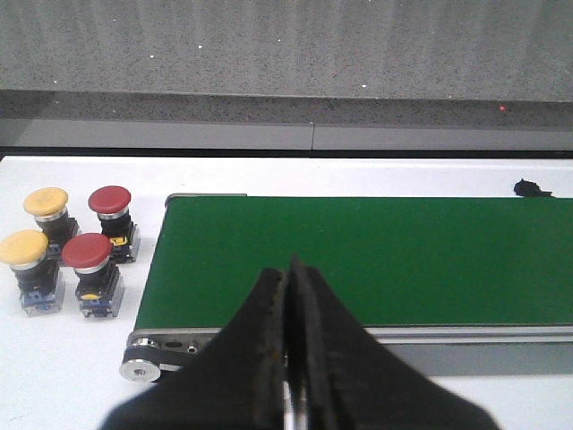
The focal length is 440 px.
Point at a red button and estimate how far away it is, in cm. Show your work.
Position in the image: (110, 199)
Edge pixels: (89, 199), (130, 199)
Size in pixels = 130 - 89 = 41 px
Real size ≈ 3.7 cm
Distance from the camera = focal length × real size / size in pixels = 440 × 3.7 / 41 = 39.7 cm
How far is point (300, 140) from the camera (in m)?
0.602
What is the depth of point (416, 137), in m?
0.606
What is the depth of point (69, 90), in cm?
53.7
